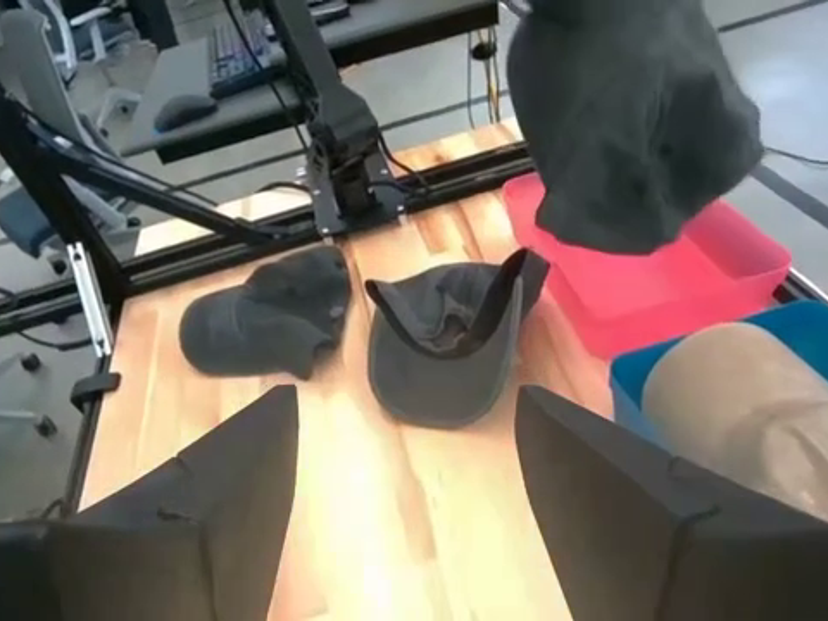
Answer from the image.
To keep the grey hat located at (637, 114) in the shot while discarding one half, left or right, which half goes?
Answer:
left
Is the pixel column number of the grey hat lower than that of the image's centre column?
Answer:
no
